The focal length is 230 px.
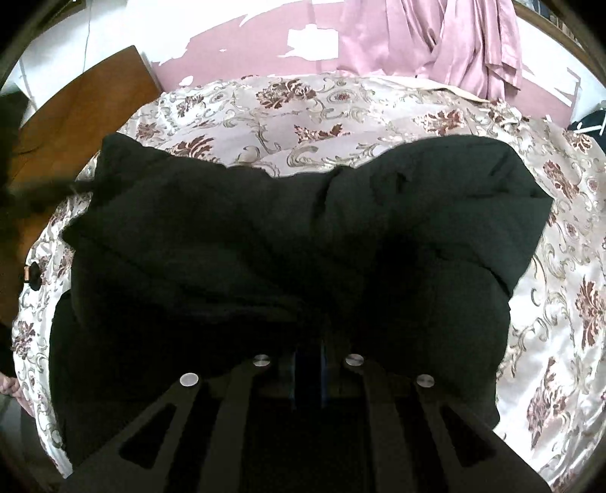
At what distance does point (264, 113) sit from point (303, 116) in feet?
0.354

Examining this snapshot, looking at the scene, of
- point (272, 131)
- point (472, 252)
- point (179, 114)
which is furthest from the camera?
point (179, 114)

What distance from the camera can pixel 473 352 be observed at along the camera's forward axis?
95mm

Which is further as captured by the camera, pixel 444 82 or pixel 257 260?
pixel 444 82

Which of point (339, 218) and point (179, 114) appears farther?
point (179, 114)

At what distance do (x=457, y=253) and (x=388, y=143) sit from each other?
0.227 metres

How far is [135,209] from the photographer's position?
0.113 metres

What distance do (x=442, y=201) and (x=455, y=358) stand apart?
108 mm

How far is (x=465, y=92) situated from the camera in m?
0.495

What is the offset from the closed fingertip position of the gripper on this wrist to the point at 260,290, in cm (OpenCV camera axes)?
(-2.6, -1.7, 0.0)

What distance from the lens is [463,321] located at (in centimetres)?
10.4

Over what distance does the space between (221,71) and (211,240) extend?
1182 mm

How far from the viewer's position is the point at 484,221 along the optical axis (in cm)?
13.0

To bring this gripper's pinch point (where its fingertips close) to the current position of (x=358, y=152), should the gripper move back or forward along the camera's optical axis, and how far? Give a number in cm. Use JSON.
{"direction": "forward", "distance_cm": 15.7}

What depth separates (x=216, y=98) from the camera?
2.104 ft

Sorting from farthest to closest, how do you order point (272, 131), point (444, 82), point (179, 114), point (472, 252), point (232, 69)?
point (232, 69) → point (179, 114) → point (444, 82) → point (272, 131) → point (472, 252)

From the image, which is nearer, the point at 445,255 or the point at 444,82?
the point at 445,255

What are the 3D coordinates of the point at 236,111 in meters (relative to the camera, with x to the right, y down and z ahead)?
(-0.192, -0.406, 0.543)

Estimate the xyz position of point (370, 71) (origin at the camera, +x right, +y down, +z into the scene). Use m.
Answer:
(0.249, -0.691, 0.641)

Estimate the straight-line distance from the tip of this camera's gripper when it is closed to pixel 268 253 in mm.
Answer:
45

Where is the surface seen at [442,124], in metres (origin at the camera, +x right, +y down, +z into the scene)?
(0.335, -0.319, 0.425)

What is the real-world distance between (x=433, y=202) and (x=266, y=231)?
0.119 metres

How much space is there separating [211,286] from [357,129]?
47.3cm

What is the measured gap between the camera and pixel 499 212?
0.129 meters

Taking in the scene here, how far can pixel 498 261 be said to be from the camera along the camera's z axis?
0.121 meters

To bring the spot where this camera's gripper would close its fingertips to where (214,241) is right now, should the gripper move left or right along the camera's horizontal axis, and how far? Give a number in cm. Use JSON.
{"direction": "left", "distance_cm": 5.5}

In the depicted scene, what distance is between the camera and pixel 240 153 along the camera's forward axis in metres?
0.357
